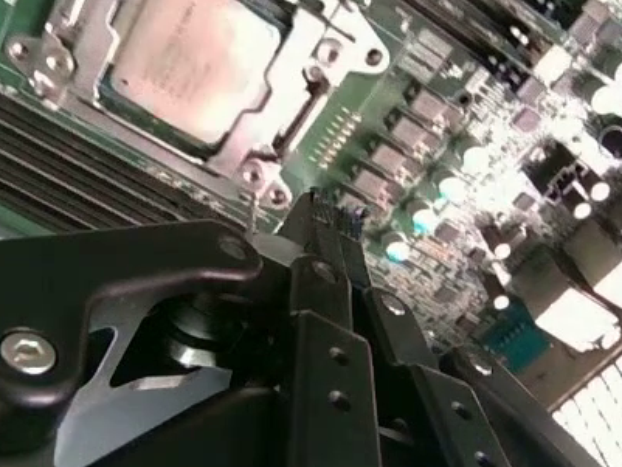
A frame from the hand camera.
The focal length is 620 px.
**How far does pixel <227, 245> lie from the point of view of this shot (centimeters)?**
roughly 11.5 cm

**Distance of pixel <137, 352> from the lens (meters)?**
roughly 0.106 m

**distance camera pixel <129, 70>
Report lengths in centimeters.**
roughly 18.4 cm

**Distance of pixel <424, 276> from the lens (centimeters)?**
roughly 23.2 cm

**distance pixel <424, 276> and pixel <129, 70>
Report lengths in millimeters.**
roughly 126 mm

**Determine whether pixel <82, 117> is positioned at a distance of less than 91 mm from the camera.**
no

